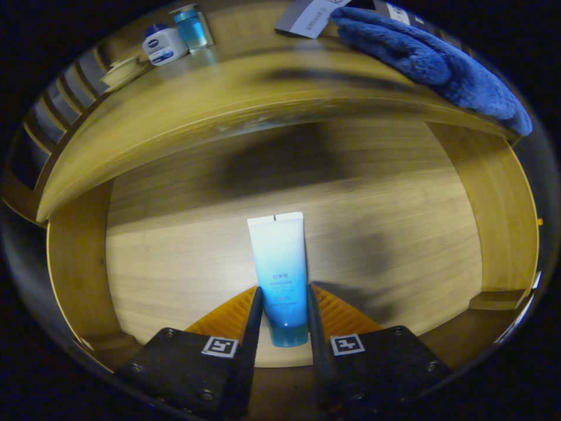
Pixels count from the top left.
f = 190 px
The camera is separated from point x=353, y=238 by 0.170 m.
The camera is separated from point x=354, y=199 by 0.182 m.
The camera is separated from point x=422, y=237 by 0.161 m.
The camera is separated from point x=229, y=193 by 0.197 m.
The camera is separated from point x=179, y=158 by 0.225 m.
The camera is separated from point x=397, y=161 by 0.192 m.
